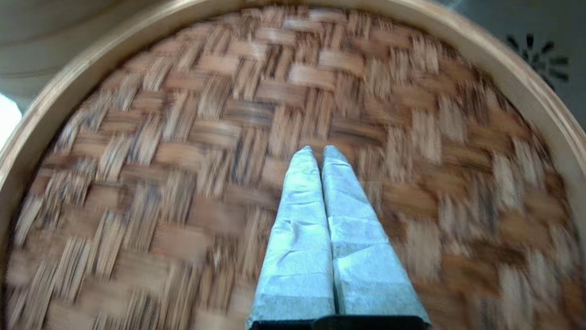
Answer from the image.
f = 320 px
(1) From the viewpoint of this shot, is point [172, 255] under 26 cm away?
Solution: yes
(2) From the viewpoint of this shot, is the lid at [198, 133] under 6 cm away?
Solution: no
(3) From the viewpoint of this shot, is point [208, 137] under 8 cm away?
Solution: no
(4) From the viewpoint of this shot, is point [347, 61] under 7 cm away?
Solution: no
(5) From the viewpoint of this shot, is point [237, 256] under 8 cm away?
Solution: no
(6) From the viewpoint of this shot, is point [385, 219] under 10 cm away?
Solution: no
